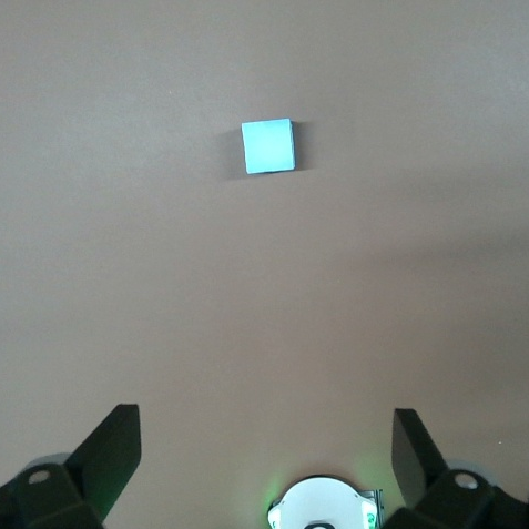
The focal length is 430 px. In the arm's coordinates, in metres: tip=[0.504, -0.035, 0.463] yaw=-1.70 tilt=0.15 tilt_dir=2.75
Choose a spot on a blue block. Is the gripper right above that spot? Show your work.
Blue block: at (268, 146)
Where the gripper would land: (299, 238)
Offset right in the picture ≈ -0.034 m
Offset up in the picture ≈ 0.124 m
Picture right, in the arm's axes = (cos(yaw), sin(yaw)) = (cos(-1.70), sin(-1.70)) = (-0.129, -0.992)
Picture up, in the arm's axes = (-sin(yaw), cos(yaw)) = (0.992, -0.129)
Move = offset right · picture right + offset up · picture up = -0.034 · (-0.129, -0.992) + 0.124 · (0.992, -0.129) = (0.127, 0.018) m
New position = tip + move = (0.504, -0.035) + (0.127, 0.018) = (0.631, -0.017) m
Distance to move = √(0.127² + 0.018²) = 0.128 m
Lined up (within 0.02 m)? 0.128 ≥ 0.02, so no
